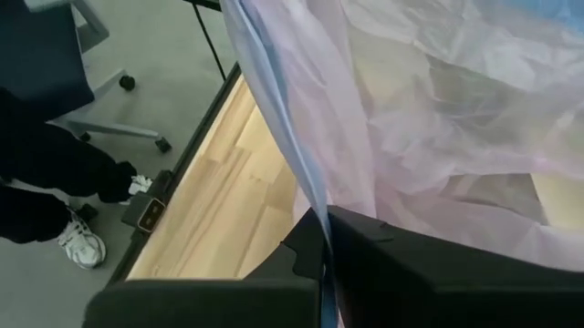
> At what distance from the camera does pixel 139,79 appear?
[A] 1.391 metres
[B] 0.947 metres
A
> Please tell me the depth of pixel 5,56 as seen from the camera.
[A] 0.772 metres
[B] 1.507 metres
A
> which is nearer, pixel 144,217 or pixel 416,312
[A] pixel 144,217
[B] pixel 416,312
B
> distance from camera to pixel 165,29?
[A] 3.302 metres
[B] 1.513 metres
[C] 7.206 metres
B
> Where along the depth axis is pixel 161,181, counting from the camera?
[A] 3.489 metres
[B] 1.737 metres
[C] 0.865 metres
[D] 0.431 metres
D
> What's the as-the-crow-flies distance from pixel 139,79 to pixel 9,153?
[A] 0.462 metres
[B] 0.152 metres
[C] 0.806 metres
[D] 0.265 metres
C
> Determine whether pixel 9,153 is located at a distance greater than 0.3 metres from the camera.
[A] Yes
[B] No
A
